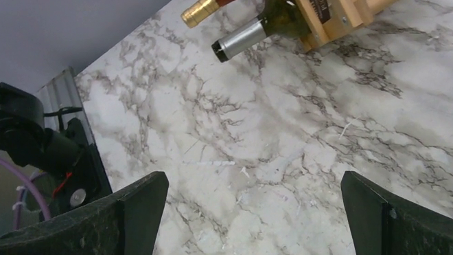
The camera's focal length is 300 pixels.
**Question:** A crop window starts centred on the image; to bring it closer to the wine rack @ (x=355, y=5), should it slide right or left?
**Answer:** Right

**Question:** Suppose the wine rack @ (x=355, y=5) moved straight down the image without any sideways drift. Would it end up in the right half of the frame?
**Answer:** Yes

**Question:** Does the green wine bottle @ (x=279, y=20) sit sideways between the gold cap @ (x=206, y=6) and the image's right edge?
**Answer:** Yes

**Question:** The arm sets a ruler down so it separates the gold cap @ (x=206, y=6) from the green wine bottle @ (x=279, y=20). Which side of the ruler is the gold cap @ (x=206, y=6) on in the image, right or left?
**Answer:** Left

